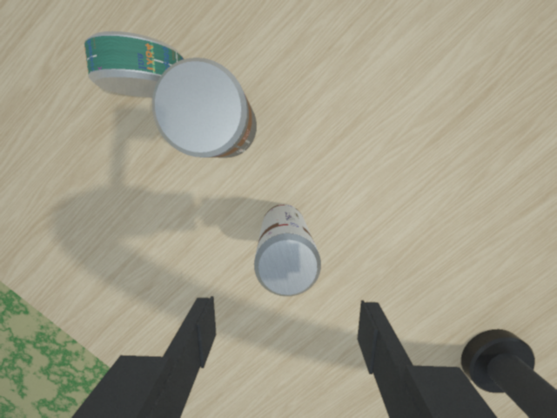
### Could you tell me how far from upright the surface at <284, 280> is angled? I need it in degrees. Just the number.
90

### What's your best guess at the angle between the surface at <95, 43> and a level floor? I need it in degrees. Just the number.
21

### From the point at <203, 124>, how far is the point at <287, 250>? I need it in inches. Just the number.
4.6

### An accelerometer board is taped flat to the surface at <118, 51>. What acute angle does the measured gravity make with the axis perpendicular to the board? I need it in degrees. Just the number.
6

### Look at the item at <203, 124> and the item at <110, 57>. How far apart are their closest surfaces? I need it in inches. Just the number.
0.4

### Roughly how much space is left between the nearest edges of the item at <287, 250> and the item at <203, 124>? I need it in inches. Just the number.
2.9

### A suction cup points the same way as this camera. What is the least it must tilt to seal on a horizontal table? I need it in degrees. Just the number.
11

